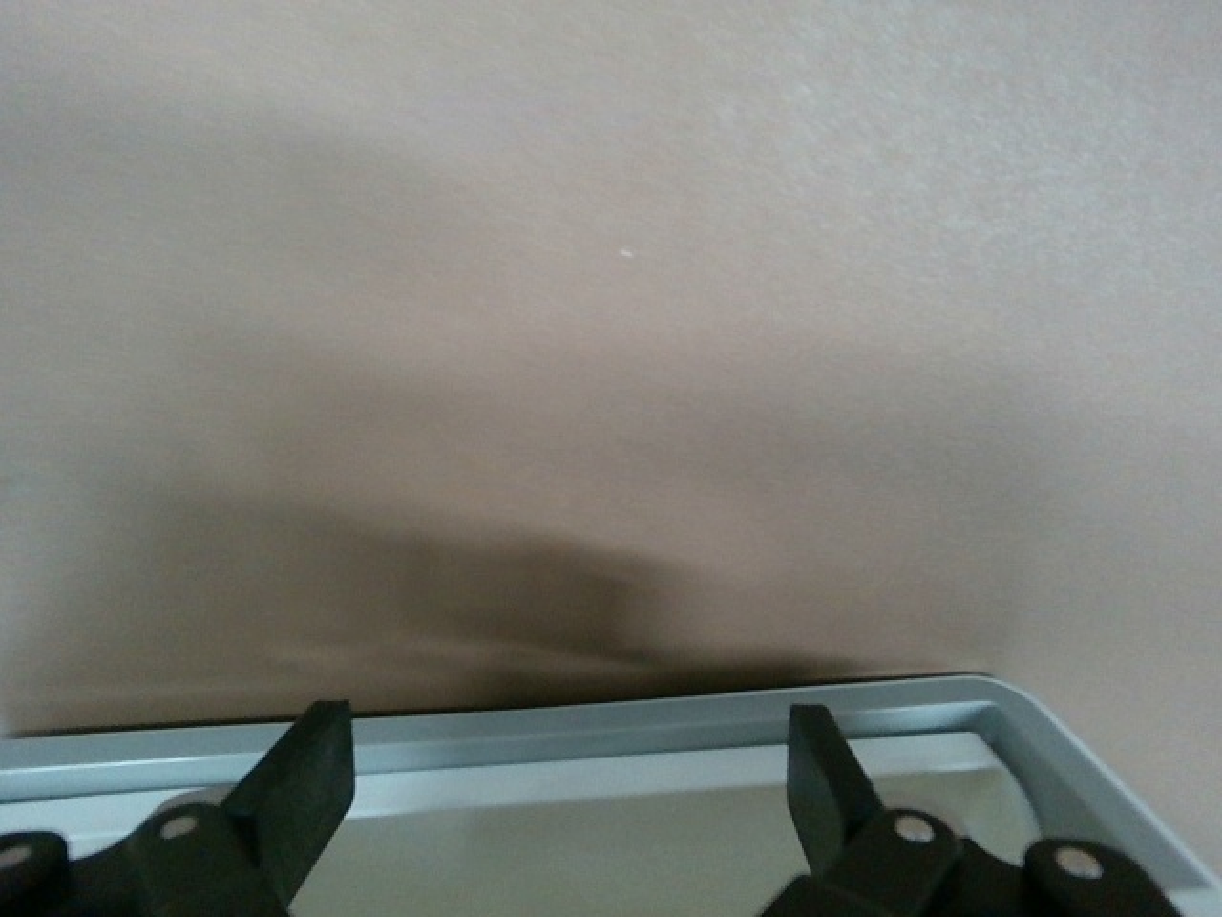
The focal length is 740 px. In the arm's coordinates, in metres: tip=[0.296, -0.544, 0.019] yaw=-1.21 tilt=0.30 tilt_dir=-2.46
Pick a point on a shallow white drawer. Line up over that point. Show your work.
Shallow white drawer: pixel (575, 734)
Where the gripper would land: (565, 659)
Offset right in the picture: about 0.002 m
Offset up in the picture: about -0.014 m
Picture right, in the arm's axes = (cos(yaw), sin(yaw)) = (cos(-1.21), sin(-1.21)) = (0.353, -0.936)
Picture up, in the arm's axes = (-sin(yaw), cos(yaw)) = (0.936, 0.353)
Move = offset right * picture right + offset up * picture up = 0.002 * (0.353, -0.936) + (-0.014) * (0.936, 0.353) = (-0.012, -0.007) m
Target = tip + move = (0.296, -0.544) + (-0.012, -0.007) = (0.284, -0.551) m
Distance to move = sqrt((-0.012)^2 + (-0.007)^2) = 0.014 m
Already lined up (within 0.02 m)? 0.014 < 0.02, so yes
